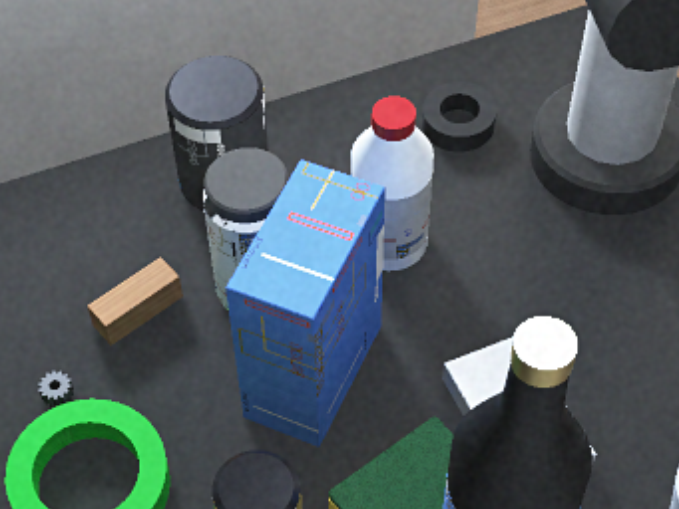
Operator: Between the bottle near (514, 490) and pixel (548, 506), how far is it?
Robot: 2.2 cm
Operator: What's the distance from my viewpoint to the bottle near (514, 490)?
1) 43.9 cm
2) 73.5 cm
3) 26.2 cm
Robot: 2
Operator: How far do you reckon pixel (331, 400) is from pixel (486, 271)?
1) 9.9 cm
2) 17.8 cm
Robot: 2
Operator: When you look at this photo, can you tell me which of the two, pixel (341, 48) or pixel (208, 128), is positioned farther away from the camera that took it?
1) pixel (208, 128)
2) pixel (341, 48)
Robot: 2
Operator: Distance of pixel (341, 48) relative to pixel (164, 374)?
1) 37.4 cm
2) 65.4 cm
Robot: 2
